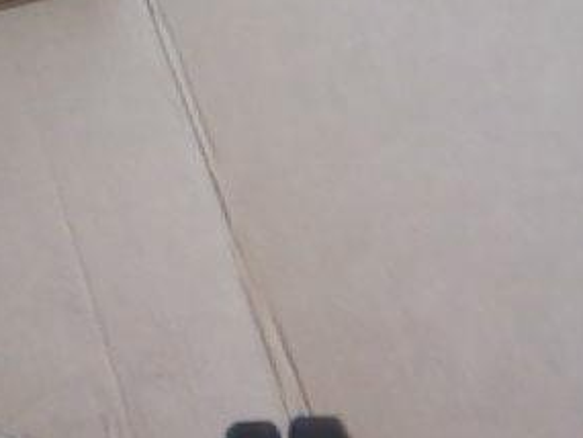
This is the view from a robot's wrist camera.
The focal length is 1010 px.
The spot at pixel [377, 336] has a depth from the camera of 34.0 cm.
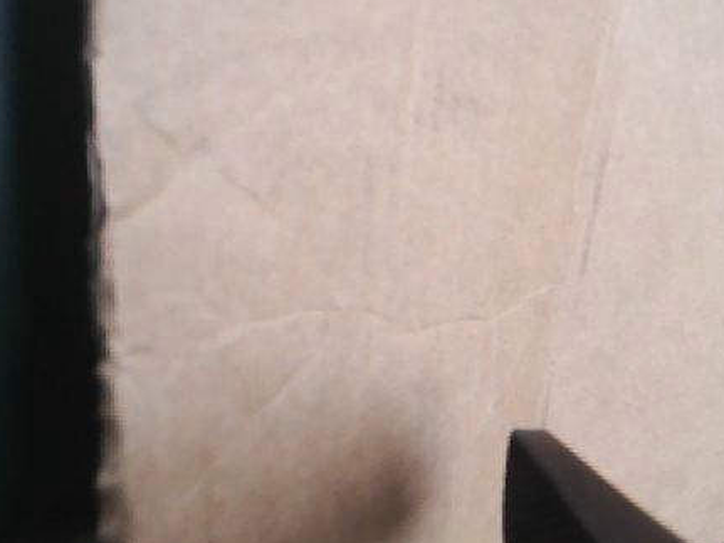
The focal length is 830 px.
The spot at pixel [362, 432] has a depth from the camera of 12.9 cm.
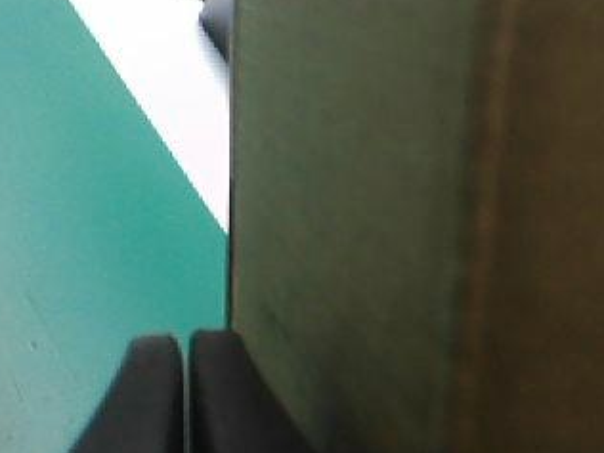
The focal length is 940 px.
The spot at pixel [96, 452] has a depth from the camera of 8.8 cm.
